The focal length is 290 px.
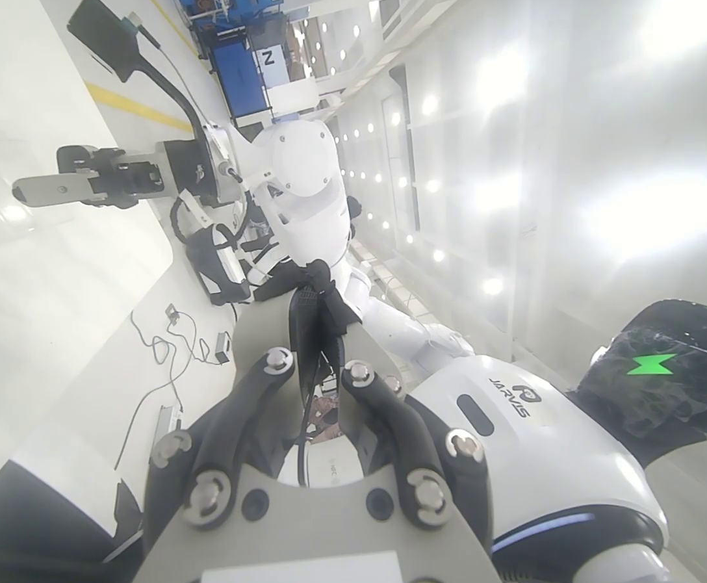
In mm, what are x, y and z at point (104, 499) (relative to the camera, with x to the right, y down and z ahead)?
(-589, 491, 616)

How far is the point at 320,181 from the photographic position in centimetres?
32.3

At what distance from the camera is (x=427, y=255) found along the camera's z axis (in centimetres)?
640.5

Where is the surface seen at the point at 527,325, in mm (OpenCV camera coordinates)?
(2597, 523, 4682)

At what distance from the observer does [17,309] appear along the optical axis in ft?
0.890

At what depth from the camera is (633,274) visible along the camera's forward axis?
3369 mm

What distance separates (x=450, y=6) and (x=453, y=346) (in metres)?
5.778

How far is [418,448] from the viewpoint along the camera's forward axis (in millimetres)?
71

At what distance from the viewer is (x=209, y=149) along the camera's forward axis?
0.269 metres

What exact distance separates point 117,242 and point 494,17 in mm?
5258

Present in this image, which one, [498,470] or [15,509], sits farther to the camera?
[15,509]

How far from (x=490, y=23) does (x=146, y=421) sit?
18.224ft

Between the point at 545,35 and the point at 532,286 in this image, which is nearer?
the point at 545,35

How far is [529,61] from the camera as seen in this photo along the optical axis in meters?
3.701

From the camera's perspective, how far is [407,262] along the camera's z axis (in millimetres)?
7002

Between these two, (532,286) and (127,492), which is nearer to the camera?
(127,492)

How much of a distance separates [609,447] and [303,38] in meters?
7.738

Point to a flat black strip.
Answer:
[315,283]
